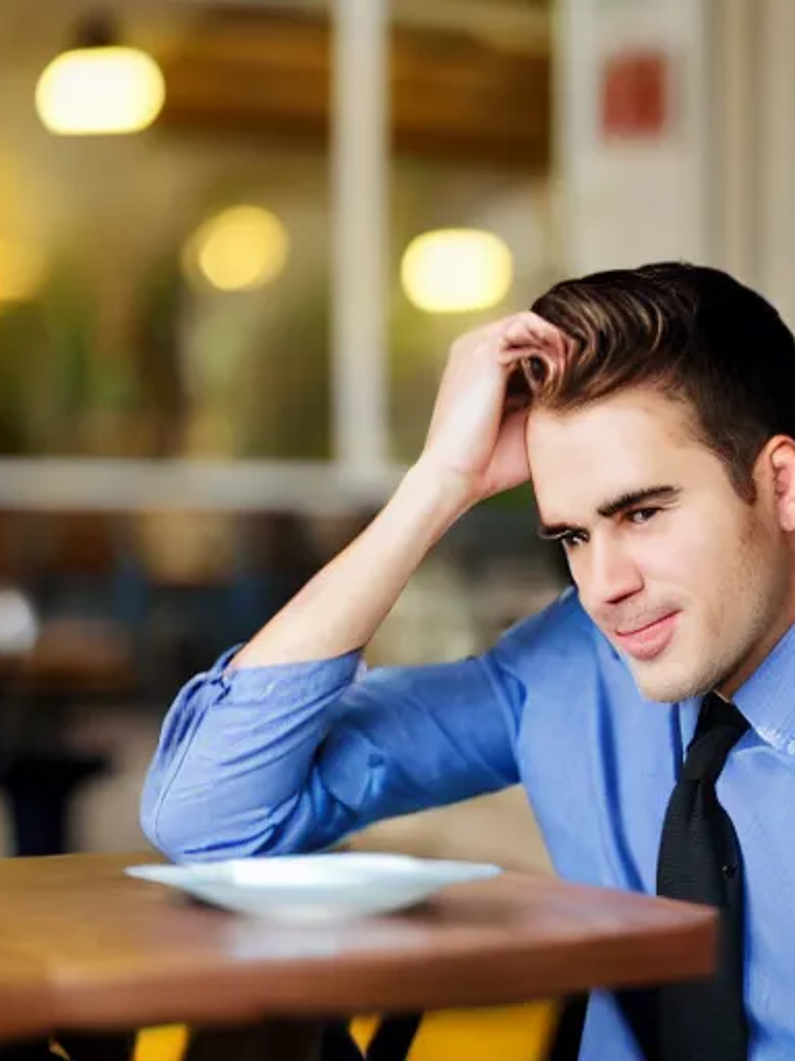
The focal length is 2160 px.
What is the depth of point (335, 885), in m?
1.532
